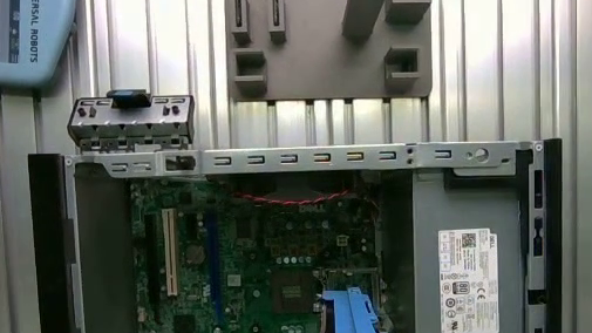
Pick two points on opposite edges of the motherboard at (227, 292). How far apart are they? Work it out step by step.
Real size: about 24.4 cm
Edges: (136, 295), (379, 288)
Apparent size = sqrt((379 - 136)^2 + (295 - 288)^2) = 243 px
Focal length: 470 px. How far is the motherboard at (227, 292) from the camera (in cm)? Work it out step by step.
Depth = focal length * real size / apparent size = 470 * 24.4 / 243 = 47.2 cm
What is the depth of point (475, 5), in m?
0.479
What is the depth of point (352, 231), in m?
0.468
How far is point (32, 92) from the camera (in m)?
0.466
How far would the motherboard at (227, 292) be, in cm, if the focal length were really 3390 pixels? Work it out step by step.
Depth = focal length * real size / apparent size = 3390 * 24.4 / 243 = 340.4 cm
